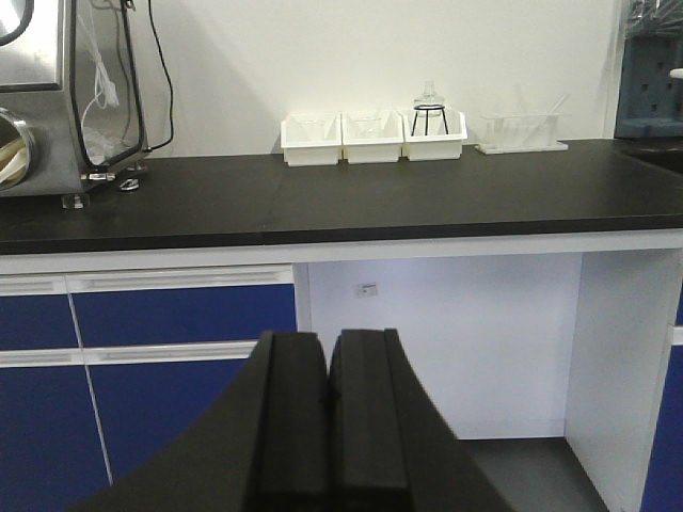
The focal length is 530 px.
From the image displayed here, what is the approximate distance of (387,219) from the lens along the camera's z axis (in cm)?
88.4

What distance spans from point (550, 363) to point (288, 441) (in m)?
1.421

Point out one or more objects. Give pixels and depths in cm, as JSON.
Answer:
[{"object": "long black worktop", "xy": [374, 203], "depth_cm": 97.3}]

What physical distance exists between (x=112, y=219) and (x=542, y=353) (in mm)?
1057

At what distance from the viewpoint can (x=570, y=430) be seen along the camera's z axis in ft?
4.539

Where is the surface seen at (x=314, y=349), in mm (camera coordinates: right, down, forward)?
(-3, 24, 109)

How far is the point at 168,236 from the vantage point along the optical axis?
33.92 inches

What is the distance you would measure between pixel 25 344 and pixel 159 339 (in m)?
0.238

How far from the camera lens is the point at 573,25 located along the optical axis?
1423 millimetres

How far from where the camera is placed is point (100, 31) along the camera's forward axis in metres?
1.209

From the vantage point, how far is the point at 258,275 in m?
0.902

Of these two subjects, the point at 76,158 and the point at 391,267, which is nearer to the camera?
the point at 76,158

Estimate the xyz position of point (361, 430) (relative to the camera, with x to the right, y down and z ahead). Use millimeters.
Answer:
(5, 30, 80)

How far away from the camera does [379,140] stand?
1.303 meters

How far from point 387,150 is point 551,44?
0.557 m

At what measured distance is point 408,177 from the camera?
1153 millimetres

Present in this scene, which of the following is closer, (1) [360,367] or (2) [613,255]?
(1) [360,367]

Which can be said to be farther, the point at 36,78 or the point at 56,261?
the point at 36,78
